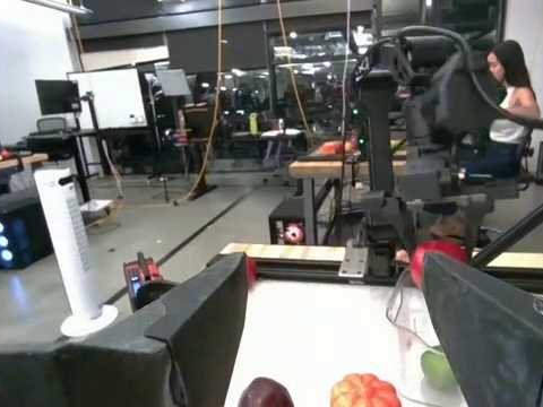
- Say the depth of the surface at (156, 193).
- 516.4 cm
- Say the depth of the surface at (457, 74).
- 35.7 cm
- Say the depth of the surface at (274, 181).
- 510.6 cm
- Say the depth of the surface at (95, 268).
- 299.2 cm
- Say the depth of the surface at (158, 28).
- 479.9 cm
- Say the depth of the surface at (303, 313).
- 64.4 cm
